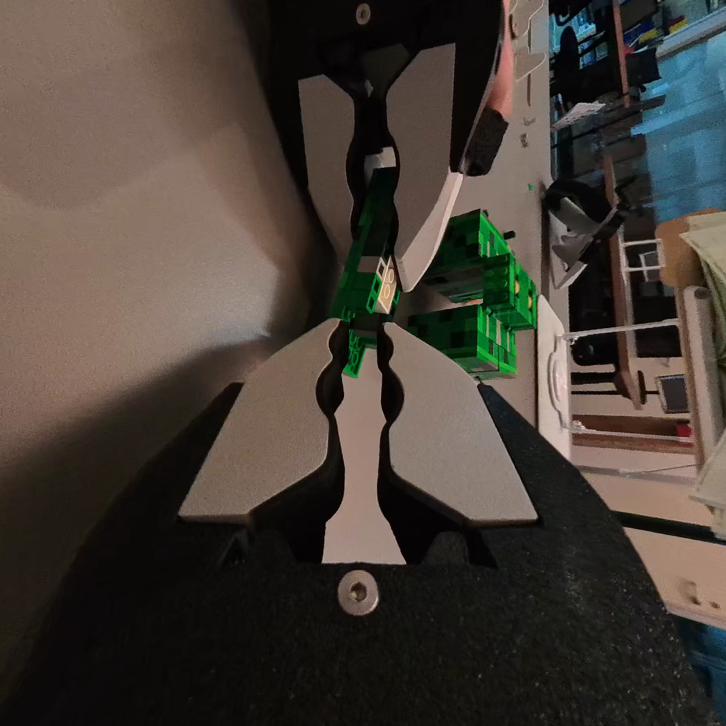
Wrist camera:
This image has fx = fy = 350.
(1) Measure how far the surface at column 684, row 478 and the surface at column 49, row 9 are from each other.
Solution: 3987 mm
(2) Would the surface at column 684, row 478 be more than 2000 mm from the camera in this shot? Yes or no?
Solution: yes
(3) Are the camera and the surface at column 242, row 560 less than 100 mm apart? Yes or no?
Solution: yes
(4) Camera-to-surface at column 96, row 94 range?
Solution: 106 mm
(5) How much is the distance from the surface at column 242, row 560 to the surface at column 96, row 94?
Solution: 141 mm
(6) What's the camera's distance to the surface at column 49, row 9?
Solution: 98 mm
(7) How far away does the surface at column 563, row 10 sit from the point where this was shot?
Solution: 2900 mm
